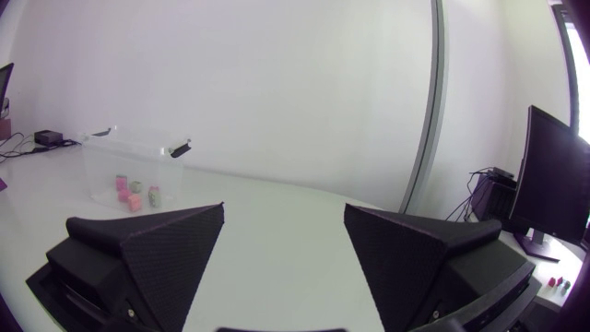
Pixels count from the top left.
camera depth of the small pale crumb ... small pale crumb not visible
depth of the container ... 328 mm
viewer distance to the surface at <250, 176> ... 818 mm
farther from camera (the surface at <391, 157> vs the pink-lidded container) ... not found
viewer distance to the surface at <224, 281> ... 289 mm
